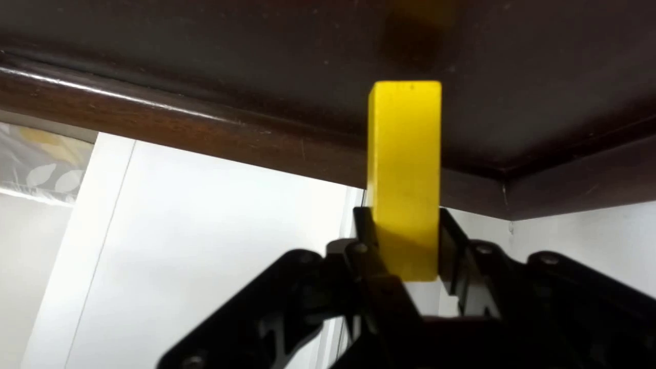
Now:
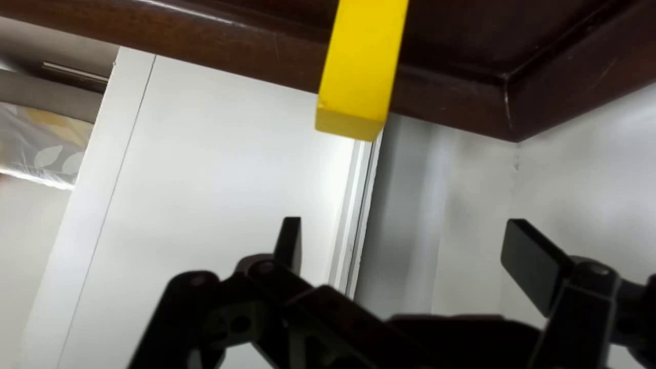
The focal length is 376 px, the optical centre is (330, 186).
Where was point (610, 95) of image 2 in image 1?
[593, 208]
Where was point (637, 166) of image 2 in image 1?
[618, 257]
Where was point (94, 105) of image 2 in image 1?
hidden
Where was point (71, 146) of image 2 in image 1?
[64, 165]
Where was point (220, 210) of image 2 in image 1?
[218, 233]
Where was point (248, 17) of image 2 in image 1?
[279, 125]
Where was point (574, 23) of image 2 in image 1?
[562, 147]
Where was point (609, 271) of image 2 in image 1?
on the gripper
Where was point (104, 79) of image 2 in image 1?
hidden
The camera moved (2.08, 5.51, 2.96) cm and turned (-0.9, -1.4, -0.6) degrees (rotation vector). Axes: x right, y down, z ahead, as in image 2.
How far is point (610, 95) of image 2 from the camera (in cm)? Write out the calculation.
Match in image 1: (593, 208)
Lens distortion: small
Corrected for the turn = (593, 208) rotated by (0.9, 1.4, 0.6) degrees = (606, 205)
Parallax in y = 205 - 95 = 110 px
Pixels from centre = 205 - 186 = 19 px
Depth = (focal length · move down - pixels from centre · move ahead) / parallax = (376 · 5.51 - 19 · 2.96) / 110 = (2071.76 - 56.24) / 110 = 2015.52 / 110 = 18.3 cm
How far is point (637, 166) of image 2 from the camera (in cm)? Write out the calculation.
Match in image 1: (618, 257)
Lens distortion: small
Corrected for the turn = (618, 257) rotated by (0.9, 1.4, 0.6) degrees = (631, 255)
Parallax in y = 255 - 166 = 89 px
Pixels from centre = 255 - 186 = 69 px
Depth = (focal length · move down - pixels from centre · move ahead) / parallax = (376 · 5.51 - 69 · 2.96) / 89 = (2071.76 - 204.24) / 89 = 1867.52 / 89 = 21.0 cm
